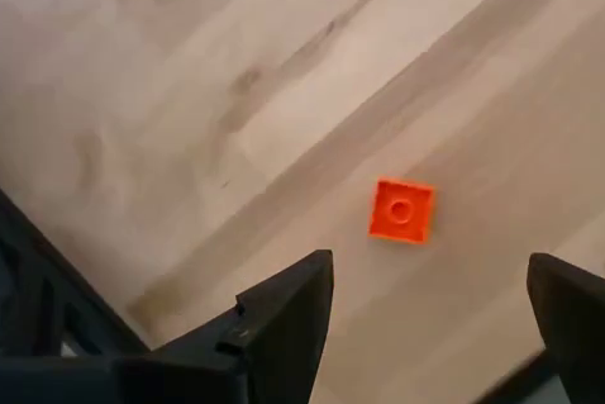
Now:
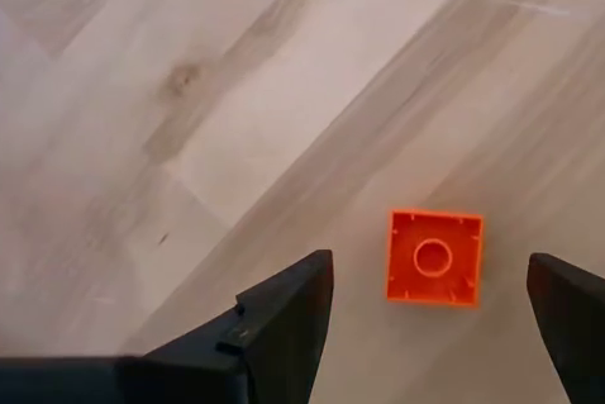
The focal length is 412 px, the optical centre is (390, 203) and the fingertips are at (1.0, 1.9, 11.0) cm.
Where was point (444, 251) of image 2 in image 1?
[408, 208]
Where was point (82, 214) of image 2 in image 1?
[172, 162]
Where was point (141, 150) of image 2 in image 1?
[216, 123]
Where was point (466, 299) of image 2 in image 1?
[418, 239]
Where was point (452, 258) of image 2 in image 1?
[412, 213]
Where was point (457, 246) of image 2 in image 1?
[416, 206]
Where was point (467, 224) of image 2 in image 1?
[424, 193]
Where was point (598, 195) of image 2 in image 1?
[518, 181]
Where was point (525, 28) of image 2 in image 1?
[481, 70]
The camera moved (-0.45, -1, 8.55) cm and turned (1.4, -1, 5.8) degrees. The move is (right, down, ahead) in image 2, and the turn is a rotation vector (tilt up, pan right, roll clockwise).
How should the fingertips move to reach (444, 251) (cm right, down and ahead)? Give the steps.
Same point in image 1: (408, 208)
Lens distortion: small
Corrected for the turn = (408, 208) rotated by (-1.4, 1, -5.8) degrees = (416, 216)
Shift in y = 216 - 251 = -35 px
Pixels from centre = 216 - 203 = 13 px
Depth = (focal length × move down - pixels from centre × move ahead) / shift = (412 × (-1) - 13 × 8.55) / (-35) = (-412 - 111.15) / (-35) = -523.15 / (-35) = 14.9 cm
Right of the camera = (x - centre x) × depth / focal length = (444 - 390) × 14.9 / 412 = 2.0 cm
Down from the camera = (y - centre y) × depth / focal length = (251 - 203) × 14.9 / 412 = 1.7 cm
From the fingertips = (right, down, depth) - fingertips = (2.0, 1.7, 14.9) - (1.0, 1.9, 11.0) = (1.0, -0.2, 3.9) cm
Between the fingers? no
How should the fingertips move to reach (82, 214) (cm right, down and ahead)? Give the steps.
Same point in image 1: (172, 162)
Lens distortion: small
Corrected for the turn = (172, 162) rotated by (-1.4, 1, -5.8) degrees = (179, 194)
Shift in x = 179 - 82 = 97 px
Pixels from centre = 179 - 390 = -211 px
Depth = (focal length × move right - pixels from centre × move ahead) / shift = (412 × (-0.45) - (-211) × 8.55) / 97 = (-185.4 - (-1804.05)) / 97 = 1618.65 / 97 = 16.7 cm
Right of the camera ≈ -12.7 cm
Down from the camera ≈ 0.5 cm
From the fingertips = (right, down, depth) - fingertips = (-12.7, 0.5, 16.7) - (1.0, 1.9, 11.0) = (-13.7, -1.4, 5.7) cm
Between the fingers? no
